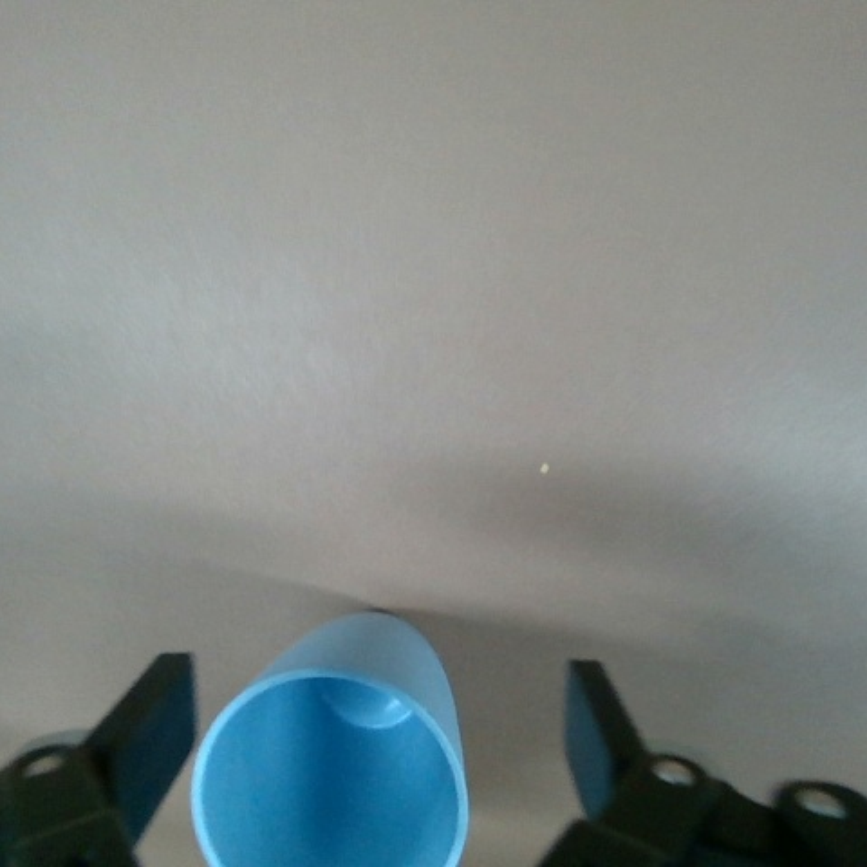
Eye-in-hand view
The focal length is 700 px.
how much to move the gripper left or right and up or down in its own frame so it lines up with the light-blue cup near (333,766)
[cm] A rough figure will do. 2cm to the left / 7cm down.
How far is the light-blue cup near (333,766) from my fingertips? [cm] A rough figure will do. Approximately 12cm.
